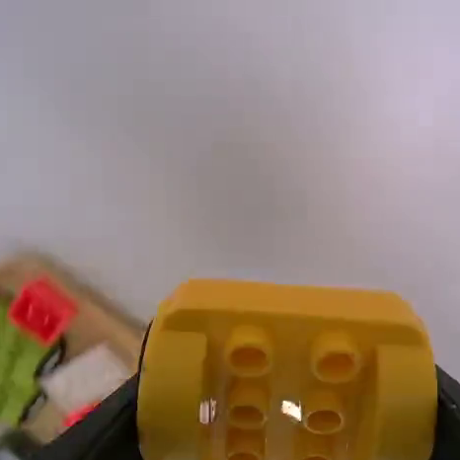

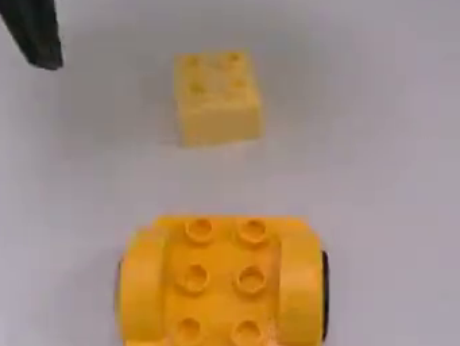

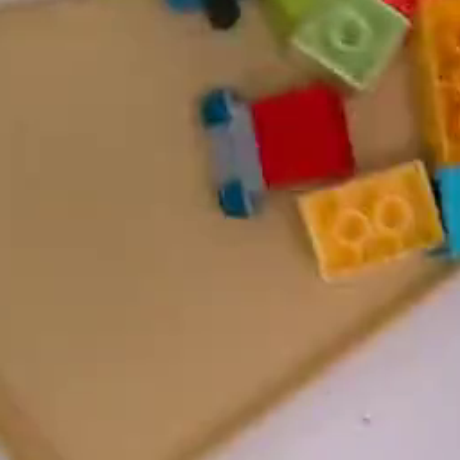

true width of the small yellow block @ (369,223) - 35 mm
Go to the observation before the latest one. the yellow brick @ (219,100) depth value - 204 mm
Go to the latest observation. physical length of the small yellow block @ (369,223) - 49 mm
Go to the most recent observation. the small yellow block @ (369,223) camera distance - 260 mm
